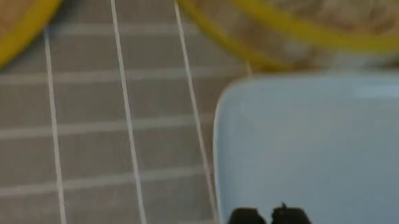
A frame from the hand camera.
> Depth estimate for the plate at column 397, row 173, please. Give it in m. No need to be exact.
Approximately 0.45 metres.
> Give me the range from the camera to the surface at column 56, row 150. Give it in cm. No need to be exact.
Approximately 40 centimetres.
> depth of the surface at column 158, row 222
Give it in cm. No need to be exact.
Approximately 40 centimetres.
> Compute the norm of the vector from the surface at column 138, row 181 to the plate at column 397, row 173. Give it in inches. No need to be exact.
Approximately 8 inches.
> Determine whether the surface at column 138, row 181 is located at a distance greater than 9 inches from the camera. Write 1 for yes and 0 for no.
1
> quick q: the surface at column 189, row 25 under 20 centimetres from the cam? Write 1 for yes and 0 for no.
0
